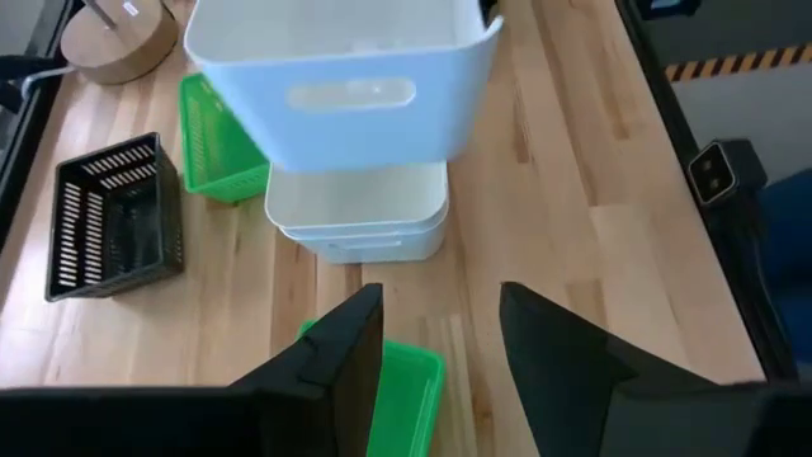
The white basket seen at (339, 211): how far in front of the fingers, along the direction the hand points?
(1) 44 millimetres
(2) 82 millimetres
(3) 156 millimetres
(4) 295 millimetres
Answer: (4) 295 millimetres
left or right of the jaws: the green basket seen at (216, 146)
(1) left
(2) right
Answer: (1) left
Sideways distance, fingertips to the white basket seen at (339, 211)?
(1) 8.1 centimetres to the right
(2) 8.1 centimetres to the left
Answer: (2) 8.1 centimetres to the left
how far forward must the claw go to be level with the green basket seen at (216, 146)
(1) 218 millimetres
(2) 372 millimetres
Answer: (2) 372 millimetres
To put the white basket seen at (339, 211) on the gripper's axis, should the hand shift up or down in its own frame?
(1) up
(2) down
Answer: (2) down
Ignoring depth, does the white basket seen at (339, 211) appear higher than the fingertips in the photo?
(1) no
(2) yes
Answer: (2) yes
